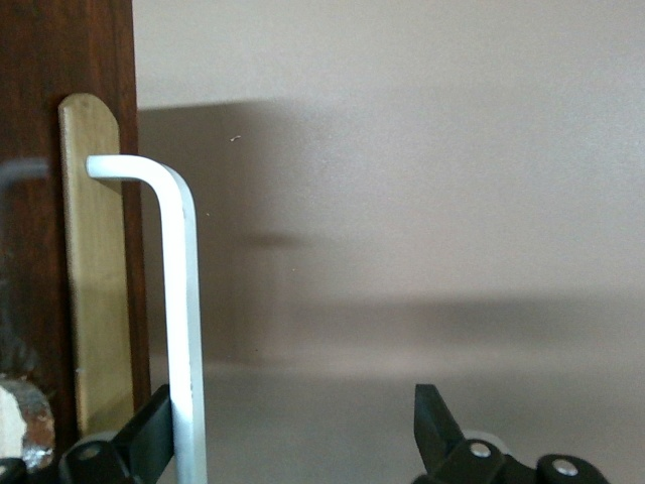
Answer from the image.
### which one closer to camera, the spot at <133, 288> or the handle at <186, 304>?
The handle at <186, 304>

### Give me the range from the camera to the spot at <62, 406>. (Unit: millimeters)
129 mm

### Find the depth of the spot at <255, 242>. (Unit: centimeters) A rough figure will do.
27 cm

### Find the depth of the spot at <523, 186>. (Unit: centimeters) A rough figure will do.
25 cm

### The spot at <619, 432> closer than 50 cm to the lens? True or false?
True

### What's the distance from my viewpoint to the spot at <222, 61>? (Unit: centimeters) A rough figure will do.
26 cm

